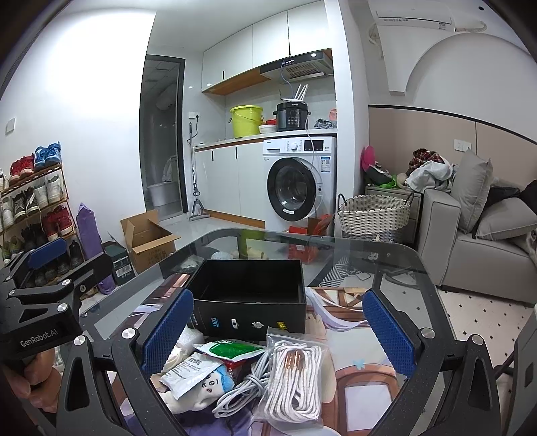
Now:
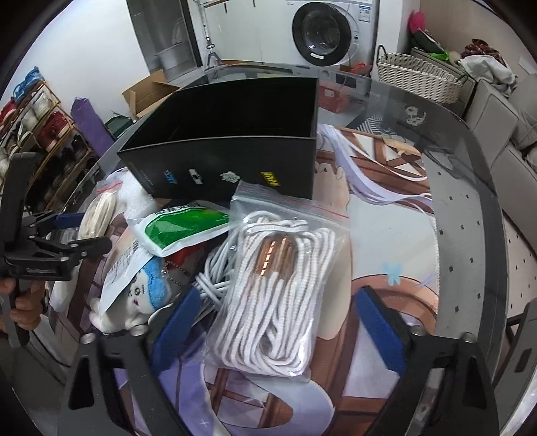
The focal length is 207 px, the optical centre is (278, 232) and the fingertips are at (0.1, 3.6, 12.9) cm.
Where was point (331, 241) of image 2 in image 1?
[319, 351]
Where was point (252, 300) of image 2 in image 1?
[285, 380]
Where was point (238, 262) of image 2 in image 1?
[275, 364]
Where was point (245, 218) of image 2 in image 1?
[275, 343]
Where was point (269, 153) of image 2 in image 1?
[281, 312]
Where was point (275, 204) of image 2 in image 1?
[288, 337]
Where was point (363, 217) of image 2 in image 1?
[336, 339]
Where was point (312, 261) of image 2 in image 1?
[312, 360]
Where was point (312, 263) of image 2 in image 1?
[312, 361]
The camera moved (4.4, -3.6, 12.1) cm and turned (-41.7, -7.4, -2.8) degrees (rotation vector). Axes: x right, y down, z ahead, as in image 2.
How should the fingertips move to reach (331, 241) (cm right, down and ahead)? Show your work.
Same point in image 1: (319, 351)
Lens distortion: too large to triangulate
Depth ≈ 12.2 cm
Right of the camera = (x − centre x) × depth / focal length = (331 − 278) × 12.2 / 207 = 3.1 cm
Down from the camera = (y − centre y) × depth / focal length = (241 − 232) × 12.2 / 207 = 0.5 cm
From the fingertips = (right, down, depth) − fingertips = (3.1, 0.5, 12.2) − (0.1, 3.6, 12.9) = (3.0, -3.1, -0.7) cm
Between the fingers? no
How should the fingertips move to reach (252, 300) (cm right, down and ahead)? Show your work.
Same point in image 1: (285, 380)
Lens distortion: too large to triangulate
Depth ≈ 10.8 cm
Right of the camera ≈ -1.4 cm
Down from the camera ≈ 3.7 cm
From the fingertips = (right, down, depth) − fingertips = (-1.4, 3.7, 10.8) − (0.1, 3.6, 12.9) = (-1.5, 0.1, -2.1) cm
Between the fingers? yes
